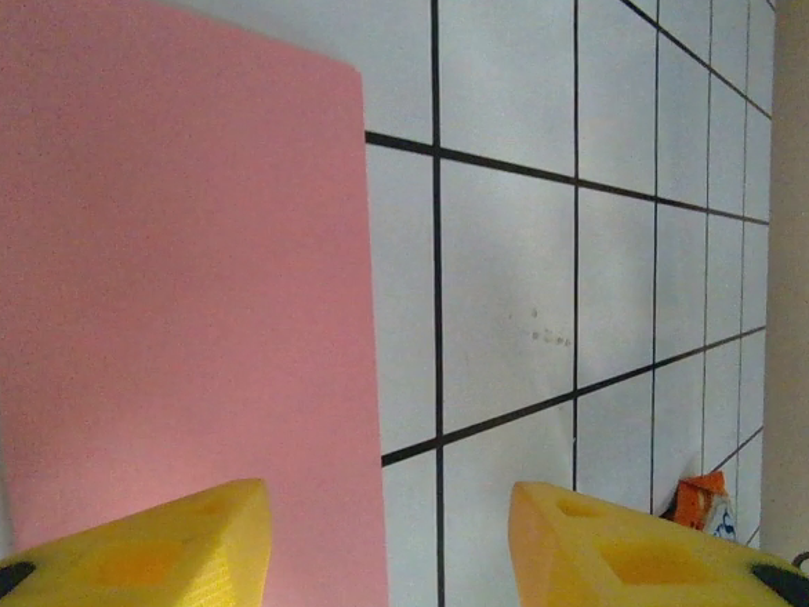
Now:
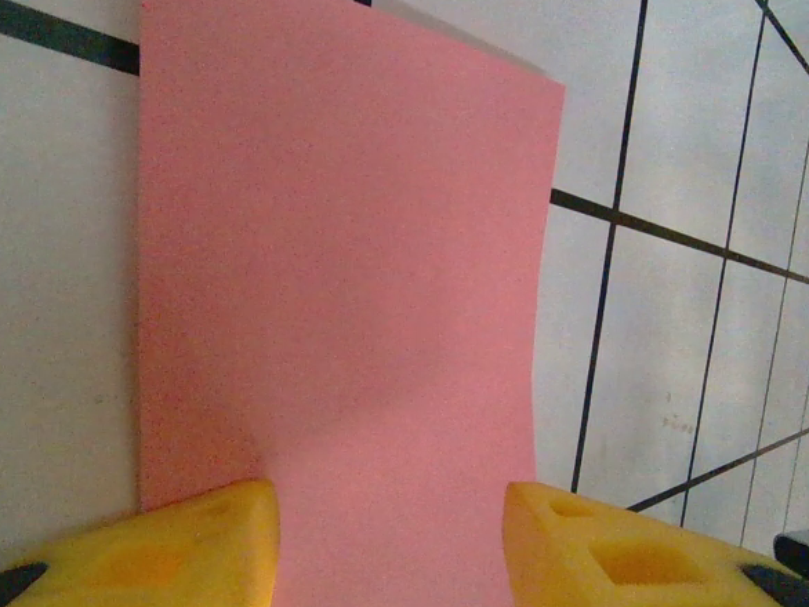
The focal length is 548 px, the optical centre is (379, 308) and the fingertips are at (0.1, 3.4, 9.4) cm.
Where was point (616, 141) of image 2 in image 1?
[426, 86]
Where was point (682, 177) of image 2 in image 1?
[510, 115]
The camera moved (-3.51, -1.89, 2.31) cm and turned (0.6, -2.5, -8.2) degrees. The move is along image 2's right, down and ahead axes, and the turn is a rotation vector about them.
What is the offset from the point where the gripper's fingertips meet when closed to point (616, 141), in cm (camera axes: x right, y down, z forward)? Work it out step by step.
Same point in image 1: (426, 86)
Lens distortion: small
Without the rotation = (426, 86) rotated by (-0.6, 2.5, 8.2) degrees = (481, 102)
Disparity in x = 481 − 616 = -135 px
Pixels from centre = 481 − 379 = 102 px
Depth = (focal length × move right − pixels from centre × move ahead) ÷ disparity = (548 × (-3.51) − 102 × 2.31) ÷ (-135) = (-1923.48 − 235.62) ÷ (-135) = -2159.1 ÷ (-135) = 16.0 cm
Right of the camera = (x − centre x) × depth ÷ focal length = (616 − 379) × 16.0 ÷ 548 = 6.9 cm
Down from the camera = (y − centre y) × depth ÷ focal length = (141 − 308) × 16.0 ÷ 548 = -4.9 cm
Offset = (right, down, depth) − fingertips = (6.9, -4.9, 16.0) − (0.1, 3.4, 9.4) = (6.8, -8.3, 6.6) cm
Between the fingers? no
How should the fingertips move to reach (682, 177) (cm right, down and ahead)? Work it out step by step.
Same point in image 1: (510, 115)
Lens distortion: small
Without the rotation = (510, 115) rotated by (-0.6, 2.5, 8.2) degrees = (561, 142)
Disparity in x = 561 − 682 = -121 px
Pixels from centre = 561 − 379 = 182 px
Depth = (focal length × move right − pixels from centre × move ahead) ÷ disparity = (548 × (-3.51) − 182 × 2.31) ÷ (-121) = (-1923.48 − 420.42) ÷ (-121) = -2343.9 ÷ (-121) = 19.4 cm
Right of the camera ≈ 10.9 cm
Down from the camera ≈ -4.7 cm
Offset = (right, down, depth) − fingertips = (10.9, -4.7, 19.4) − (0.1, 3.4, 9.4) = (10.8, -8.1, 10.0) cm
Between the fingers? no
